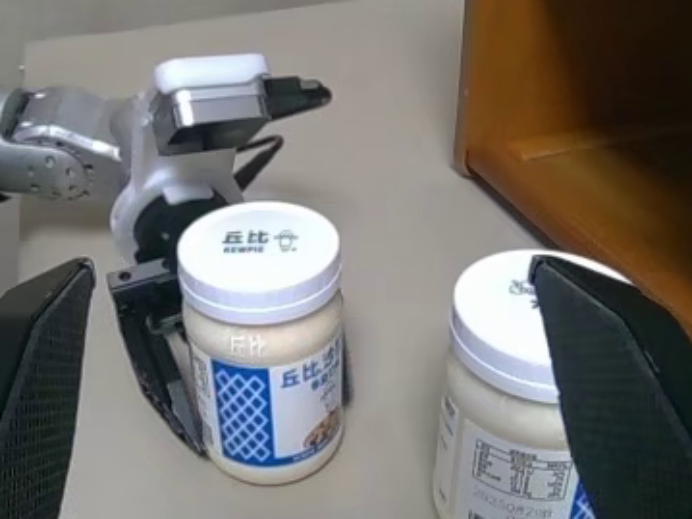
How far does the white bottle at x=255, y=261 lie from the point of view of this shot? Roughly is fine. Say it as you would aloud. Answer: twenty-four centimetres
is the white bottle at x=255, y=261 over 6.7 centimetres wide Answer: no
